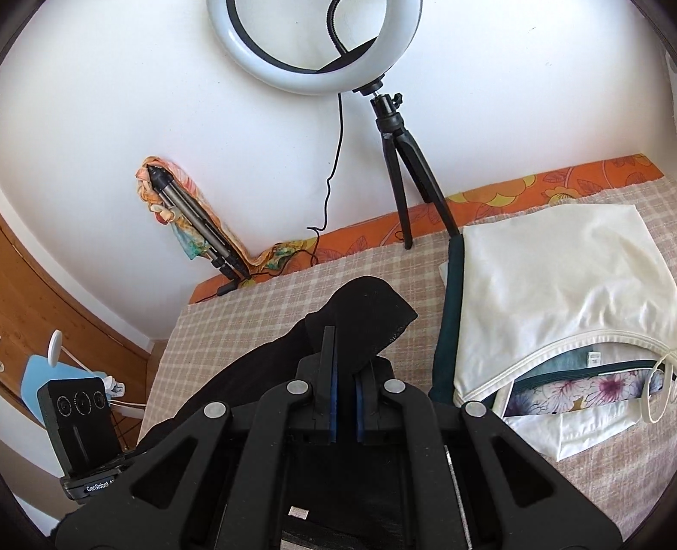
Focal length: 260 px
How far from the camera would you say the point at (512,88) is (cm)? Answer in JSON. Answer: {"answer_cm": 22.9}
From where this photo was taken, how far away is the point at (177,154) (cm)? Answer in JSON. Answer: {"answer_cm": 38.8}
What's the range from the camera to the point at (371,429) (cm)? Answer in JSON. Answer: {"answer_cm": 6.6}
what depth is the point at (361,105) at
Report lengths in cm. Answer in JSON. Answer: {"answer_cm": 30.3}
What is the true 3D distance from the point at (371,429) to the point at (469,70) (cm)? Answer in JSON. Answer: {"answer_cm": 38.3}
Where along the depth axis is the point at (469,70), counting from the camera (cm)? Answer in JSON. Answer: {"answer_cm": 23.1}
